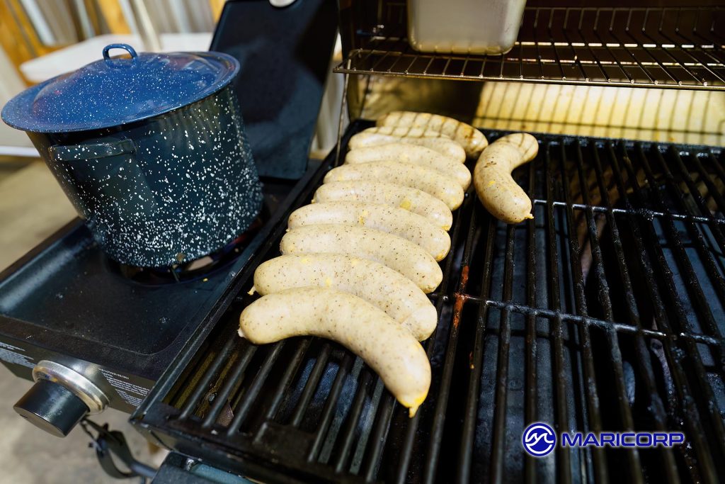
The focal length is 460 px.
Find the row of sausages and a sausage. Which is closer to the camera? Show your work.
Row of sausages: pixel (374, 249), depth ~ 41.4 cm
Sausage: pixel (347, 332), depth ~ 35.4 cm
Compare the depths: 35.4 < 41.4
Closer to the camera: sausage
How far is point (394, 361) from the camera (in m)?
0.330
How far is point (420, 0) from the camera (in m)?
0.457
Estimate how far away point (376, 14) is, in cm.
60.6
